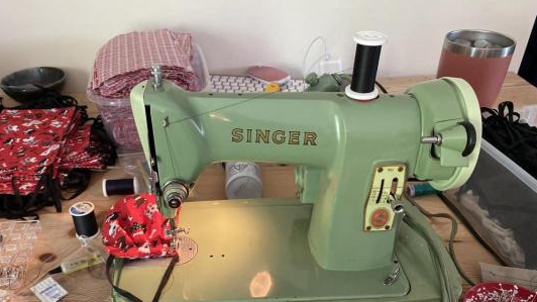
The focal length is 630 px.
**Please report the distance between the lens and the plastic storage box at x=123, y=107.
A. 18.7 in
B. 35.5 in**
B.

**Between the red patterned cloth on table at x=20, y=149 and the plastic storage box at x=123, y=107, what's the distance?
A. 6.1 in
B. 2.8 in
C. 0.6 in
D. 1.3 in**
A.

